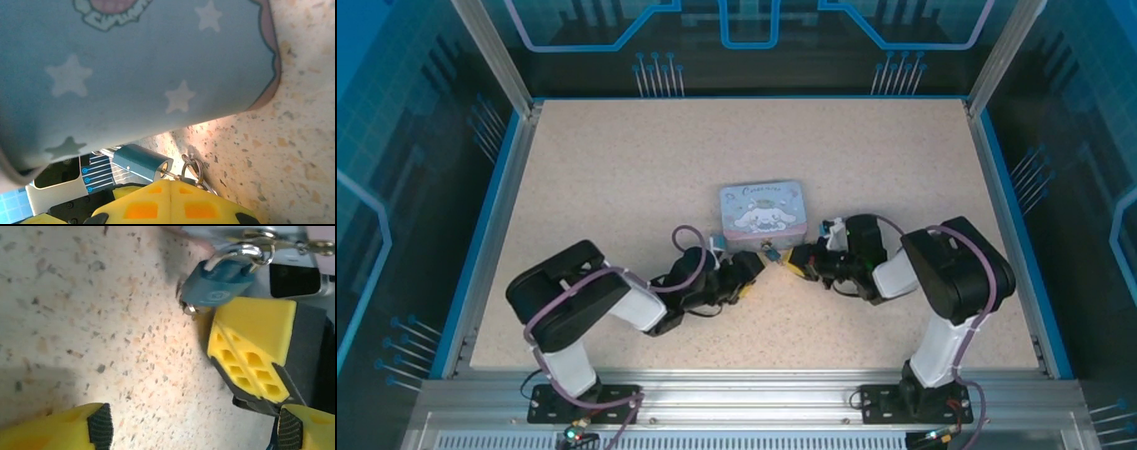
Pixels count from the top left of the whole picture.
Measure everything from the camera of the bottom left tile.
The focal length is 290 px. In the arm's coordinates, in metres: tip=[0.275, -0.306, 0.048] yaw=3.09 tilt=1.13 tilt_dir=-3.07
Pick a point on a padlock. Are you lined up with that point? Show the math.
Padlock: at (217, 283)
Spot straight below the gripper: (106, 389)
Gap right in the picture ≈ 0.036 m
Gap up in the picture ≈ 0.035 m
Picture right, in the arm's axes = (cos(yaw), sin(yaw)) = (cos(3.09), sin(3.09)) = (-0.999, 0.052)
Picture up, in the arm's axes = (-sin(yaw), cos(yaw)) = (-0.052, -0.999)
Move = gap right × picture right + gap up × picture up = 0.036 × (-0.999, 0.052) + 0.035 × (-0.052, -0.999) = (-0.038, -0.033) m
Target = tip + move = (0.275, -0.306) + (-0.038, -0.033) = (0.237, -0.339) m
Distance to move = √((-0.038)² + (-0.033)²) = 0.050 m
Lined up (within 0.02 m)? 0.050 ≥ 0.02, so no
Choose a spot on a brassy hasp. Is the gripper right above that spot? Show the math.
Brassy hasp: at (285, 246)
Spot straight below the gripper: (106, 389)
Gap right in the picture ≈ 0.041 m
Gap up in the picture ≈ 0.050 m
Picture right, in the arm's axes = (cos(yaw), sin(yaw)) = (cos(3.09), sin(3.09)) = (-0.999, 0.052)
Picture up, in the arm's axes = (-sin(yaw), cos(yaw)) = (-0.052, -0.999)
Move = gap right × picture right + gap up × picture up = 0.041 × (-0.999, 0.052) + 0.050 × (-0.052, -0.999) = (-0.044, -0.048) m
Target = tip + move = (0.275, -0.306) + (-0.044, -0.048) = (0.231, -0.354) m
Distance to move = √((-0.044)² + (-0.048)²) = 0.065 m
Lined up (within 0.02 m)? 0.065 ≥ 0.02, so no
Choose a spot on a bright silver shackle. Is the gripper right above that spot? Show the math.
Bright silver shackle: at (248, 253)
Spot straight below the gripper: (106, 389)
Gap right in the picture ≈ 0.032 m
Gap up in the picture ≈ 0.049 m
Picture right, in the arm's axes = (cos(yaw), sin(yaw)) = (cos(3.09), sin(3.09)) = (-0.999, 0.052)
Picture up, in the arm's axes = (-sin(yaw), cos(yaw)) = (-0.052, -0.999)
Move = gap right × picture right + gap up × picture up = 0.032 × (-0.999, 0.052) + 0.049 × (-0.052, -0.999) = (-0.035, -0.047) m
Target = tip + move = (0.275, -0.306) + (-0.035, -0.047) = (0.240, -0.353) m
Distance to move = √((-0.035)² + (-0.047)²) = 0.059 m
Lined up (within 0.02 m)? 0.059 ≥ 0.02, so no
